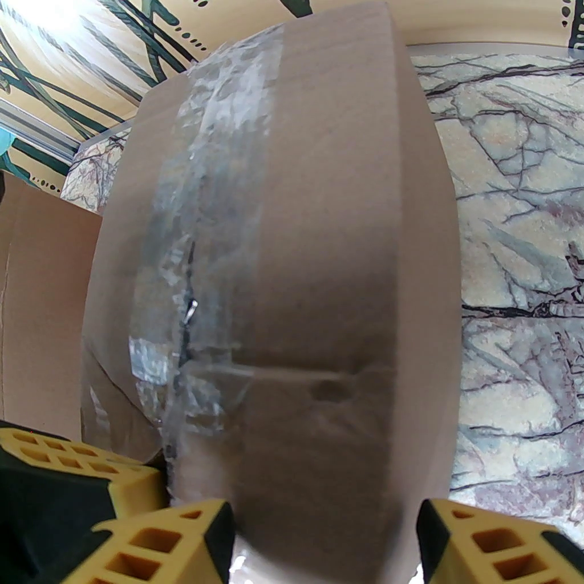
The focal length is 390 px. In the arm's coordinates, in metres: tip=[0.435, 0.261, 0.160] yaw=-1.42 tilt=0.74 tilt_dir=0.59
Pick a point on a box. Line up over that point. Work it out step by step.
Box: at (275, 274)
Where the gripper would land: (337, 485)
Offset right in the picture ≈ -0.015 m
Offset up in the picture ≈ 0.056 m
Picture right, in the arm's axes = (cos(yaw), sin(yaw)) = (cos(-1.42), sin(-1.42)) = (0.150, -0.989)
Picture up, in the arm's axes = (-sin(yaw), cos(yaw)) = (0.989, 0.150)
Move = offset right * picture right + offset up * picture up = -0.015 * (0.150, -0.989) + 0.056 * (0.989, 0.150) = (0.053, 0.023) m
Goal = tip + move = (0.435, 0.261) + (0.053, 0.023) = (0.488, 0.284) m
Length of the move = sqrt(0.053^2 + 0.023^2) = 0.058 m
Lined up before the move (within 0.02 m)? 0.058 >= 0.02, so no
